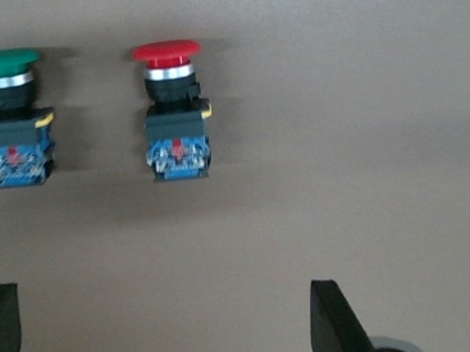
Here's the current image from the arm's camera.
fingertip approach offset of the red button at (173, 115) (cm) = 13.1
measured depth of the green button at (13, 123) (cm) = 29.0
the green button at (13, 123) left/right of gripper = left
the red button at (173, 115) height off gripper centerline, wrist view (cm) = 4.2 up
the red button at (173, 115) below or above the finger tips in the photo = above
